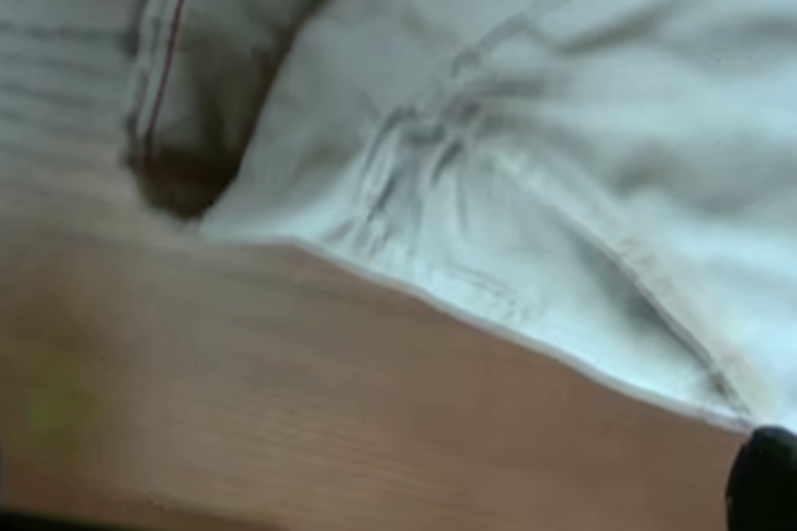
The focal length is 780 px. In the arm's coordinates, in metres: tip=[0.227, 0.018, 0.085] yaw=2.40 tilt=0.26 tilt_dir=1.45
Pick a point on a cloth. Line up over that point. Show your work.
Cloth: pixel (697, 113)
Spot straight below the gripper: (297, 60)
Error right in the image ≈ 0.101 m
Error up in the image ≈ -0.024 m
Image right, in the arm's axes = (cos(yaw), sin(yaw)) = (cos(2.40), sin(2.40)) = (-0.737, 0.675)
Image up, in the arm's axes = (-sin(yaw), cos(yaw)) = (-0.675, -0.737)
Move = error right · image right + error up · image up = 0.101 · (-0.737, 0.675) + (-0.024) · (-0.675, -0.737) = (-0.058, 0.086) m
Goal = tip + move = (0.227, 0.018) + (-0.058, 0.086) = (0.169, 0.104) m
Length of the move = √((-0.058)² + 0.086²) = 0.104 m
Lined up already (within 0.02 m)? 0.104 ≥ 0.02, so no
